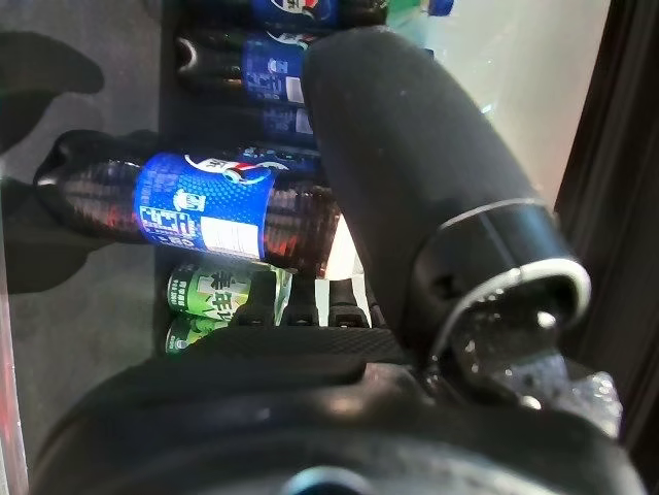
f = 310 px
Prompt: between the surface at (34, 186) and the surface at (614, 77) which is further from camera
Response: The surface at (614, 77) is deeper.

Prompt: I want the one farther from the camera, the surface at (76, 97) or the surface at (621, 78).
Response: The surface at (621, 78), it's more distant.

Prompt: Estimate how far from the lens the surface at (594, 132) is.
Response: Around 31.5cm.

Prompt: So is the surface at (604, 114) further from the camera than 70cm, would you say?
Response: No.

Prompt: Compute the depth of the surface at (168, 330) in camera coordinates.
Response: The depth is 33.1cm.

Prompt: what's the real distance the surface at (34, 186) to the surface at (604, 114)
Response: Approximately 47.1cm.

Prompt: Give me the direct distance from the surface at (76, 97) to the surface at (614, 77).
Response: The distance is about 45.3cm.

